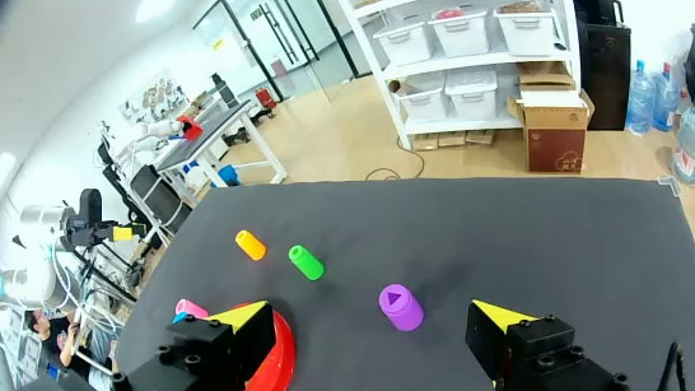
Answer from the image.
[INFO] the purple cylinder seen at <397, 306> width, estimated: 0.032 m
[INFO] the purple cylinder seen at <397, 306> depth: 0.243 m
